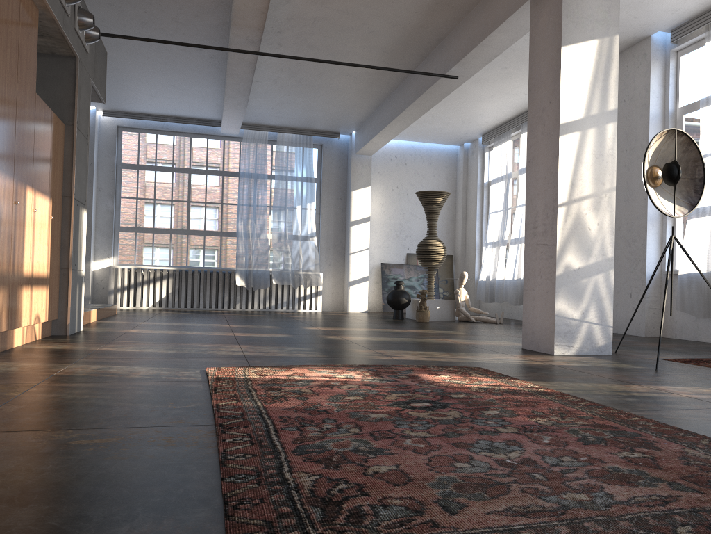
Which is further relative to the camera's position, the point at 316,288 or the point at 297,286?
the point at 316,288

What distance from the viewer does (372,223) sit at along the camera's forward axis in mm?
14133

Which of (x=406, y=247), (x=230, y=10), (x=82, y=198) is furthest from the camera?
(x=406, y=247)

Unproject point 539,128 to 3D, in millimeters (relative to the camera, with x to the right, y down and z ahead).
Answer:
(1465, -1409, 5700)

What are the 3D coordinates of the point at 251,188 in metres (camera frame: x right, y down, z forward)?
(-2.80, -1.98, 13.23)

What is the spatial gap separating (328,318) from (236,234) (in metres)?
3.92

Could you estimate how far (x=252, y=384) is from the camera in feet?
10.6

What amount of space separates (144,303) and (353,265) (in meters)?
4.42

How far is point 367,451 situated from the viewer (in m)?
1.98

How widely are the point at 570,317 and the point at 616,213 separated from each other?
392 cm

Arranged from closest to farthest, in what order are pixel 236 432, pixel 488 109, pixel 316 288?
pixel 236 432 < pixel 488 109 < pixel 316 288

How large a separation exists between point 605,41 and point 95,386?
4.97m

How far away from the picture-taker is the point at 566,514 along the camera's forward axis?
147 cm

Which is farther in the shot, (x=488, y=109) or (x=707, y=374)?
(x=488, y=109)

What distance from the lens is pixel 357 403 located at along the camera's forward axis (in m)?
2.76

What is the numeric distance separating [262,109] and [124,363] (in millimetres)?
8879

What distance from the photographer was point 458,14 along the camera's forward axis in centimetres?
766

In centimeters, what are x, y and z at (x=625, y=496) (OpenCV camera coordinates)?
(64, 56, 160)

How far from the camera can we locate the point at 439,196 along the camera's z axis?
437 inches

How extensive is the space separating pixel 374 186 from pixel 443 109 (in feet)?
9.90

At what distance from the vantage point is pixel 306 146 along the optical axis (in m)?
13.5

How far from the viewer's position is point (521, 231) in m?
11.7

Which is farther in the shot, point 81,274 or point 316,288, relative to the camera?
point 316,288
